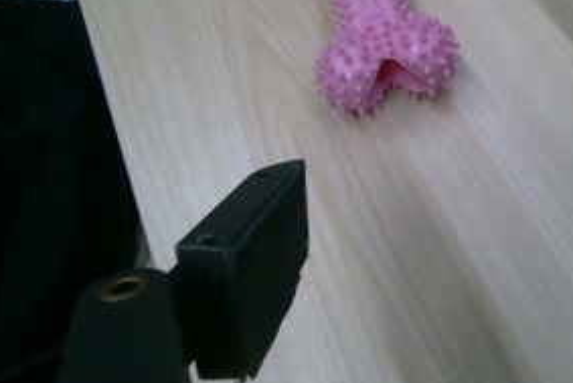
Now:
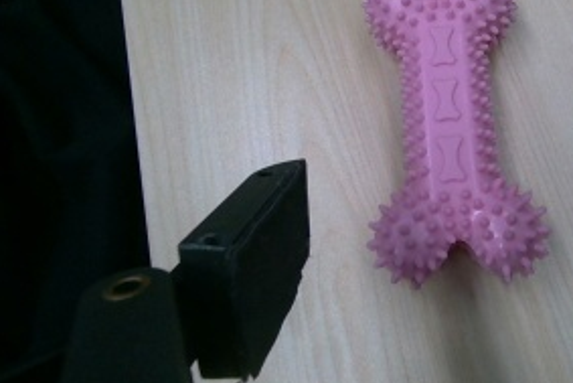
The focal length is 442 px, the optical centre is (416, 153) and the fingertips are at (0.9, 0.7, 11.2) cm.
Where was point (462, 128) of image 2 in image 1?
out of view
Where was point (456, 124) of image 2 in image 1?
out of view
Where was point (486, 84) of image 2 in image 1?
out of view
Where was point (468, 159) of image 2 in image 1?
[384, 1]
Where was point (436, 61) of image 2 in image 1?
out of view
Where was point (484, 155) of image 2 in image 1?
out of view
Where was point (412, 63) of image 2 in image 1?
out of view
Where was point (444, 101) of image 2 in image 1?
out of view
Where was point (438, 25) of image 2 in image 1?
out of view
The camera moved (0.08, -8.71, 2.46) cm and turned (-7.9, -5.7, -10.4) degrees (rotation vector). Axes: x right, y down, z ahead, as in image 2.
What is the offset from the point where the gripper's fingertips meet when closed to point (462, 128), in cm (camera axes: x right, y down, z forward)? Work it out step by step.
Match in image 1: out of view, so can't triangulate
Depth: about 14.7 cm
Right of the camera = (x - centre x) * depth / focal length = (462 - 416) * 14.7 / 442 = 1.5 cm
Down from the camera = (y - centre y) * depth / focal length = (128 - 153) * 14.7 / 442 = -0.8 cm
From the fingertips = (right, down, depth) - fingertips = (1.5, -0.8, 14.7) - (0.9, 0.7, 11.2) = (0.6, -1.5, 3.5) cm
Between the fingers? no
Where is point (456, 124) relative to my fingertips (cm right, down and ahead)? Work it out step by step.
Match in image 1: out of view, so can't triangulate
Depth: about 14.7 cm
Right of the camera = (x - centre x) * depth / focal length = (456 - 416) * 14.7 / 442 = 1.3 cm
Down from the camera = (y - centre y) * depth / focal length = (124 - 153) * 14.7 / 442 = -1.0 cm
From the fingertips = (right, down, depth) - fingertips = (1.3, -1.0, 14.7) - (0.9, 0.7, 11.2) = (0.4, -1.7, 3.5) cm
Between the fingers? no
